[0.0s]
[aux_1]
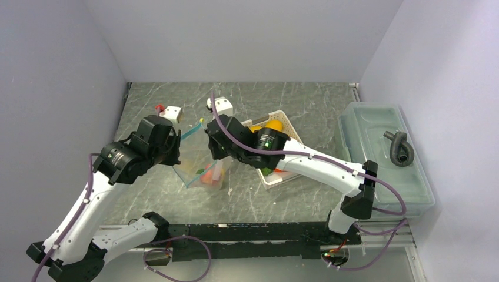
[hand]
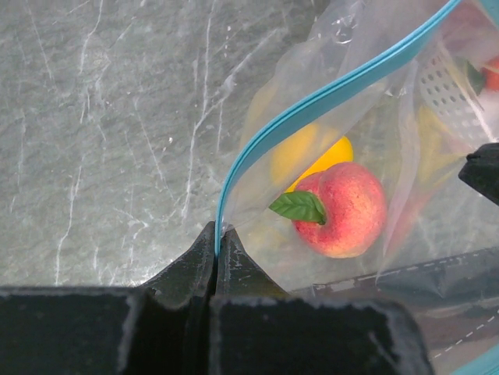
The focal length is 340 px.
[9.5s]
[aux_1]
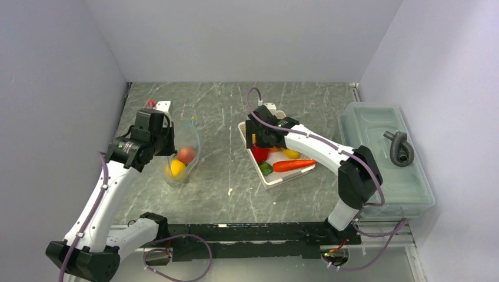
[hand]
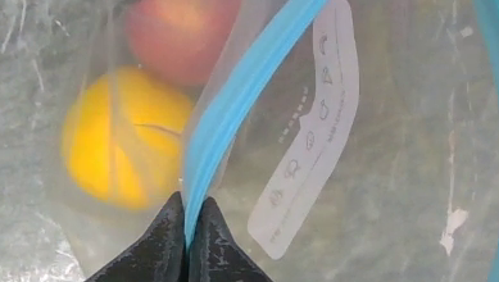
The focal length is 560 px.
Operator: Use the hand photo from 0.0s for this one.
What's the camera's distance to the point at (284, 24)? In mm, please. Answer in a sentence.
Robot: Along the camera's viewing axis, the point at (284, 24) is 390 mm out.
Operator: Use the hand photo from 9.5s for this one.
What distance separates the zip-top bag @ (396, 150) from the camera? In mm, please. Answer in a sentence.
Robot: The distance from the camera to the zip-top bag @ (396, 150) is 375 mm.
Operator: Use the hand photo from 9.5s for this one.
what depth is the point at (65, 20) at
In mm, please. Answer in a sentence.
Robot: Relative to the camera, the point at (65, 20) sits at a depth of 338 mm.
